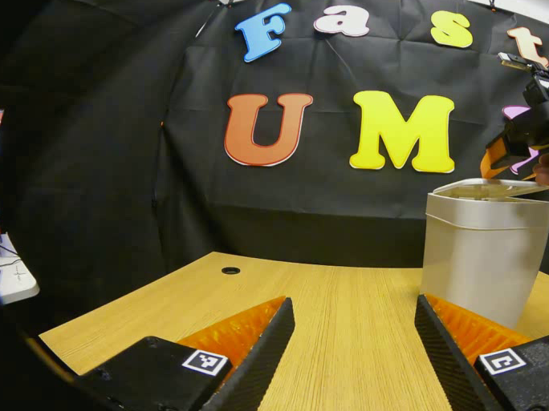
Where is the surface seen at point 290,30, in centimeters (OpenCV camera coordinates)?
(-0.5, -80.5, 83.0)

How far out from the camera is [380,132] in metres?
0.76

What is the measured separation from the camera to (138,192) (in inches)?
34.26

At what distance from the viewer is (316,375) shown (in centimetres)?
29.6

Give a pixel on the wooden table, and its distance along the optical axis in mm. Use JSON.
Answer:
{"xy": [331, 380], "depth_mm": 280}

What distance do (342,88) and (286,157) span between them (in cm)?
33.9

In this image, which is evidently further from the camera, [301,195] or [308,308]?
[301,195]

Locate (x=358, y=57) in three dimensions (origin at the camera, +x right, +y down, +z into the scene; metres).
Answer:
(0.264, -0.626, 0.767)

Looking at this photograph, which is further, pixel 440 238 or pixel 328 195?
pixel 328 195

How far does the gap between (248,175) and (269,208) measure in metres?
0.14

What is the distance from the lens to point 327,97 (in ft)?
2.63

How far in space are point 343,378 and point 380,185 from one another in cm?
64.5

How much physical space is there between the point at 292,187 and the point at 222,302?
45.9 centimetres

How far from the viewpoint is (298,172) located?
818 mm

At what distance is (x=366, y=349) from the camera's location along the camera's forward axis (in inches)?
13.60

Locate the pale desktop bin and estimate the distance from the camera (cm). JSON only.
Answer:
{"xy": [483, 260], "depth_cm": 26.7}

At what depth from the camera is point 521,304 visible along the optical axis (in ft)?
0.83

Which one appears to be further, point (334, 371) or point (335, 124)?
point (335, 124)

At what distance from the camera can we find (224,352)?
0.10m
